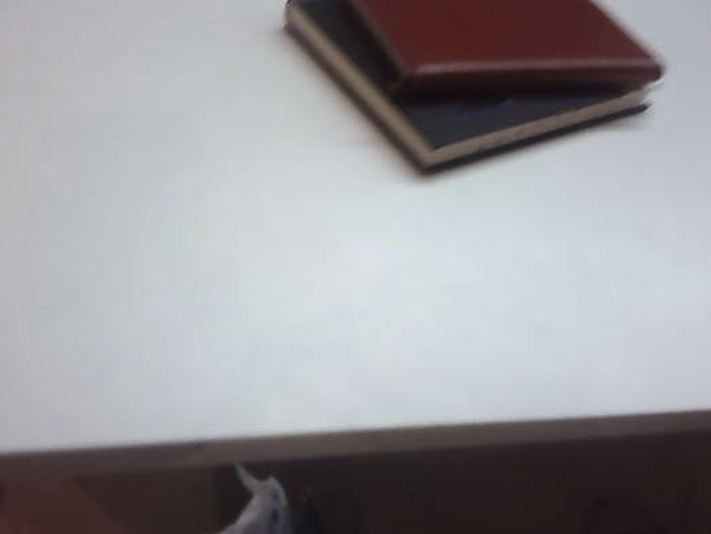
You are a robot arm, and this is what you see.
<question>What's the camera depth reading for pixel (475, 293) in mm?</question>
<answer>Depth: 330 mm.</answer>
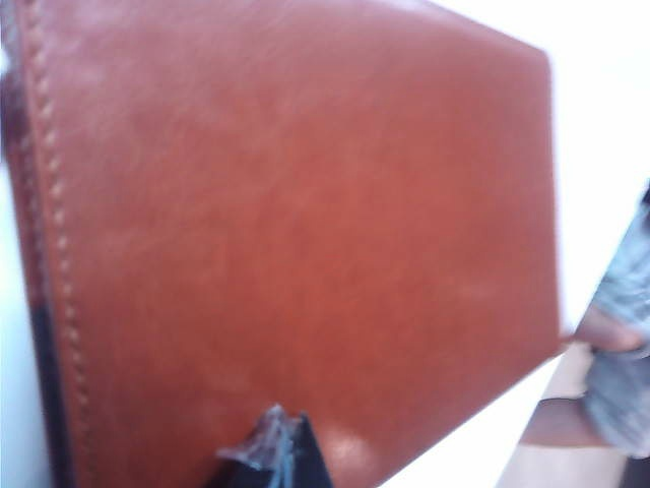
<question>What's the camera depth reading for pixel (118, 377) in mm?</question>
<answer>Depth: 77 mm.</answer>
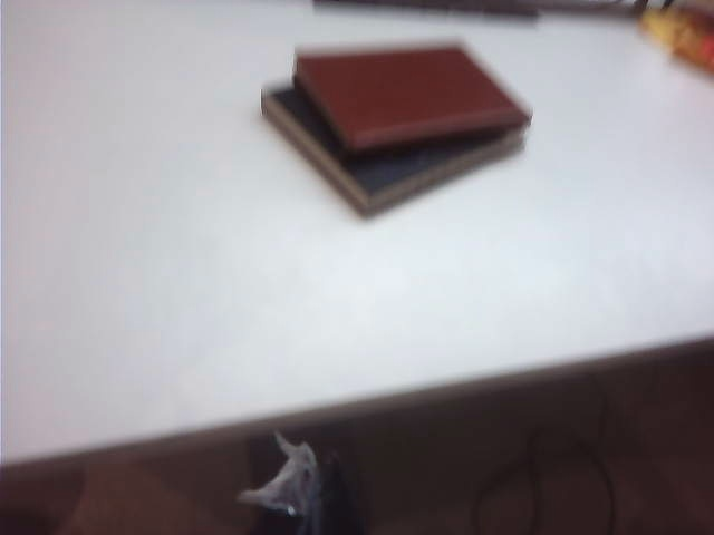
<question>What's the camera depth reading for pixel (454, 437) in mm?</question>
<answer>Depth: 1147 mm.</answer>
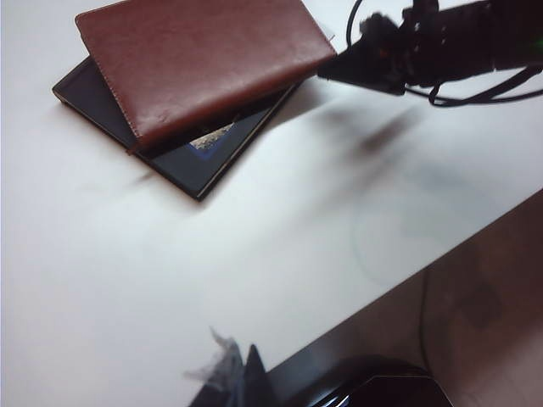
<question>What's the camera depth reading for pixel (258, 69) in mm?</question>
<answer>Depth: 383 mm.</answer>
